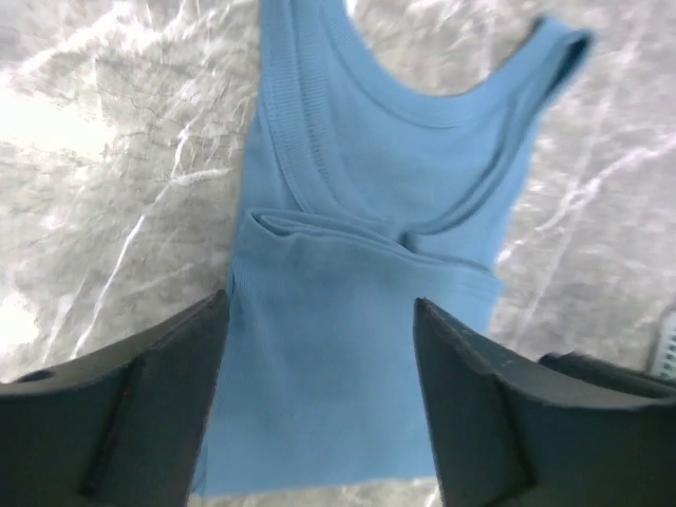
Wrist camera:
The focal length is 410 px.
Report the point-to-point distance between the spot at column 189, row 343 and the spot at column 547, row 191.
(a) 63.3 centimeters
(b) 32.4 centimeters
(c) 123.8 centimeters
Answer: b
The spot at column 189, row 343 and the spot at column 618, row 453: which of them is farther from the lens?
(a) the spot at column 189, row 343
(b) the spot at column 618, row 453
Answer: a
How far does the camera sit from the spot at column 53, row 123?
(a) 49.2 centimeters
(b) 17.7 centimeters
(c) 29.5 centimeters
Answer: b
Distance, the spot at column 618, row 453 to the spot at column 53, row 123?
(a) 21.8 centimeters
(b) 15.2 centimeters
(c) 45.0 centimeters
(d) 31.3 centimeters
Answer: a
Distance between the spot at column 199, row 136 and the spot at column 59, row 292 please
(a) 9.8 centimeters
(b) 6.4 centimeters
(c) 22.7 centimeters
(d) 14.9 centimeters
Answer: a
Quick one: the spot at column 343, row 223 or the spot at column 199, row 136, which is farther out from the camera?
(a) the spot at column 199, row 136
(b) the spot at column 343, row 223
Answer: b
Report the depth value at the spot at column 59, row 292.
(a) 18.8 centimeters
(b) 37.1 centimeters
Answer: a
